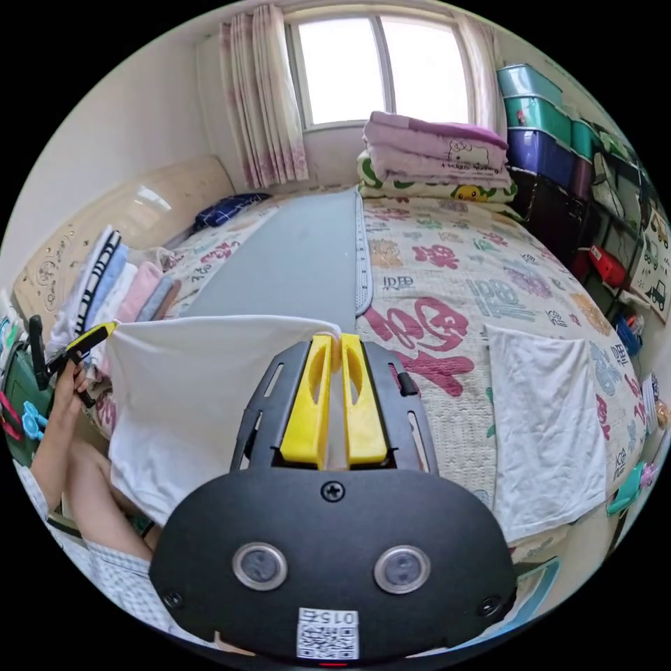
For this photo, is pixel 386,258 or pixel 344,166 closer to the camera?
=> pixel 386,258
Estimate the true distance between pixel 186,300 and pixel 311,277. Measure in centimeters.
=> 45.5
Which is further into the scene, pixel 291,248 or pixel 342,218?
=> pixel 342,218
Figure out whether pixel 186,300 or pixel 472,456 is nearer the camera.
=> pixel 472,456
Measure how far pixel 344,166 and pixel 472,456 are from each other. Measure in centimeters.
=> 206.4
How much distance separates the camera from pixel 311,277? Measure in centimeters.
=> 49.3
